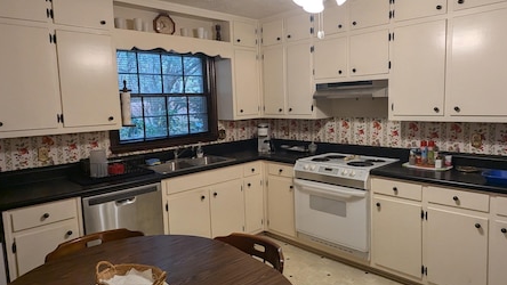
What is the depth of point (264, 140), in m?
4.055
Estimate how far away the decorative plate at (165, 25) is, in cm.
327.7
